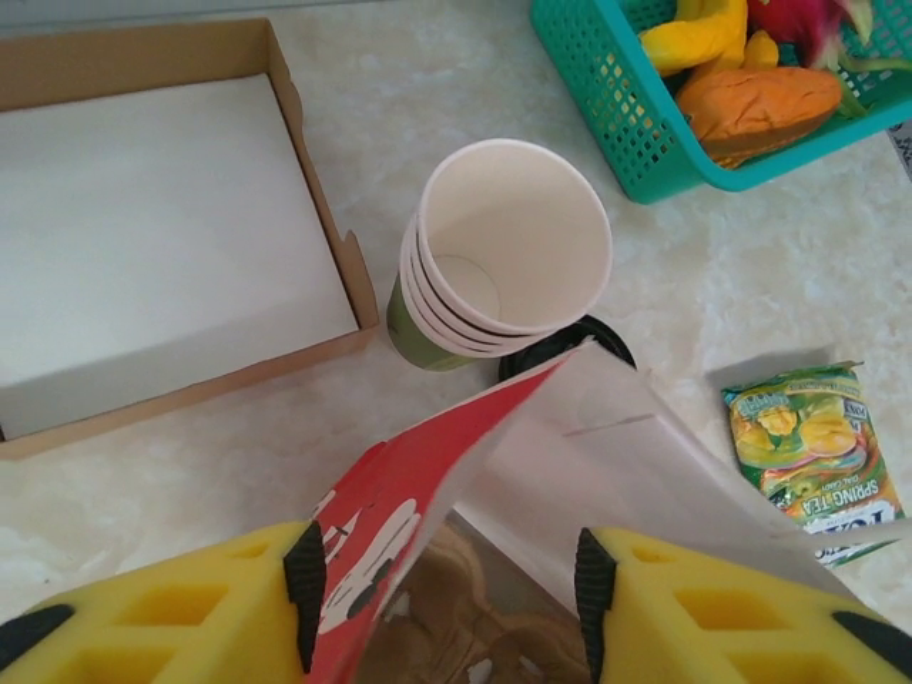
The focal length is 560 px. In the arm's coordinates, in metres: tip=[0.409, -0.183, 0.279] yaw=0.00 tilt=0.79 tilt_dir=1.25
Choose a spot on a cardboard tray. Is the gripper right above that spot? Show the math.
Cardboard tray: at (307, 187)
Spot straight below the gripper: (318, 520)
Gap right in the picture ≈ -0.024 m
Gap up in the picture ≈ 0.213 m
Picture right, in the arm's axes = (cos(yaw), sin(yaw)) = (cos(0.00), sin(0.00)) = (1.000, 0.000)
Picture up, in the arm's axes = (-sin(yaw), cos(yaw)) = (0.000, 1.000)
Move = gap right × picture right + gap up × picture up = -0.024 × (1.000, 0.000) + 0.213 × (0.000, 1.000) = (-0.024, 0.213) m
Goal = tip + move = (0.409, -0.183) + (-0.024, 0.213) = (0.385, 0.030) m
Distance to move = √((-0.024)² + 0.213²) = 0.214 m
Lined up (within 0.02 m)? 0.214 ≥ 0.02, so no
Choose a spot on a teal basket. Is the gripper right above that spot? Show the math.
Teal basket: at (627, 143)
Spot straight below the gripper: (318, 520)
Gap right in the picture ≈ 0.201 m
Gap up in the picture ≈ 0.268 m
Picture right, in the arm's axes = (cos(yaw), sin(yaw)) = (cos(0.00), sin(0.00)) = (1.000, 0.000)
Picture up, in the arm's axes = (-sin(yaw), cos(yaw)) = (0.000, 1.000)
Move = gap right × picture right + gap up × picture up = 0.201 × (1.000, 0.000) + 0.268 × (0.000, 1.000) = (0.201, 0.268) m
Goal = tip + move = (0.409, -0.183) + (0.201, 0.268) = (0.610, 0.085) m
Distance to move = √(0.201² + 0.268²) = 0.335 m
Lined up (within 0.02 m)? 0.335 ≥ 0.02, so no
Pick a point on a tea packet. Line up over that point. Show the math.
Tea packet: at (805, 449)
Spot straight below the gripper: (318, 520)
Gap right in the picture ≈ 0.343 m
Gap up in the picture ≈ 0.050 m
Picture right, in the arm's axes = (cos(yaw), sin(yaw)) = (cos(0.00), sin(0.00)) = (1.000, 0.000)
Picture up, in the arm's axes = (-sin(yaw), cos(yaw)) = (0.000, 1.000)
Move = gap right × picture right + gap up × picture up = 0.343 × (1.000, 0.000) + 0.050 × (0.000, 1.000) = (0.343, 0.050) m
Goal = tip + move = (0.409, -0.183) + (0.343, 0.050) = (0.752, -0.133) m
Distance to move = √(0.343² + 0.050²) = 0.347 m
Lined up before moving (within 0.02 m)? 0.347 ≥ 0.02, so no
